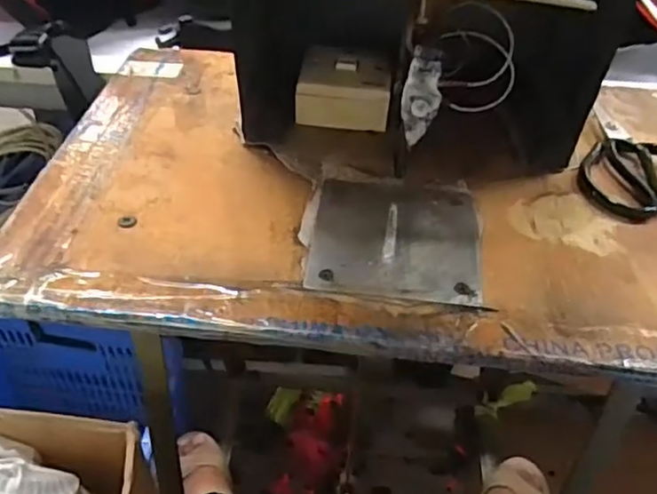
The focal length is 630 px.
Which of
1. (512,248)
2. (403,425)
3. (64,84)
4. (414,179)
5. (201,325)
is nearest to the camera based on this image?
(201,325)

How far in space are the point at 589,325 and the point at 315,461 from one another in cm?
81.3

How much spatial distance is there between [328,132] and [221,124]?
0.337 feet

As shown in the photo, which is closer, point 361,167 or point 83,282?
point 83,282

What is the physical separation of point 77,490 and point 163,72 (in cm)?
42.2

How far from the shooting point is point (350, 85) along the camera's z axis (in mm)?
584

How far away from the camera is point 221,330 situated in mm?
420

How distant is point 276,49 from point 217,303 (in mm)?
301

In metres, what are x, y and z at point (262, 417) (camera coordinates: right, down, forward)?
(-0.124, 0.318, 1.172)

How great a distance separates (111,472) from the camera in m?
0.554

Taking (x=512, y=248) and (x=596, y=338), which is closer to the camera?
(x=596, y=338)

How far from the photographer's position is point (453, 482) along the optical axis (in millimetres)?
1106

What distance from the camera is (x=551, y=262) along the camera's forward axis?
474mm

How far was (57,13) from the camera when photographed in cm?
81.6

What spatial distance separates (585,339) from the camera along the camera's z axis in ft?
1.370

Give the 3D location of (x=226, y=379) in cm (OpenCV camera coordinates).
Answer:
(-16.9, 22.0, 104.1)

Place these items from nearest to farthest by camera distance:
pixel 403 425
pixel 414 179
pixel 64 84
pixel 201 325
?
pixel 201 325
pixel 414 179
pixel 64 84
pixel 403 425

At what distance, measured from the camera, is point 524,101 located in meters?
0.614

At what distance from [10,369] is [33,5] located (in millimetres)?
646

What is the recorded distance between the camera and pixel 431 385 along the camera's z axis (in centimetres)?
107.6

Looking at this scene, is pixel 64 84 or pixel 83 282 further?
pixel 64 84

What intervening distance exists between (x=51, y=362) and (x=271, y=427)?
0.404 m

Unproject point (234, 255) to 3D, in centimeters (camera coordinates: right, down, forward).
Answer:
(-6.9, 0.6, 46.4)
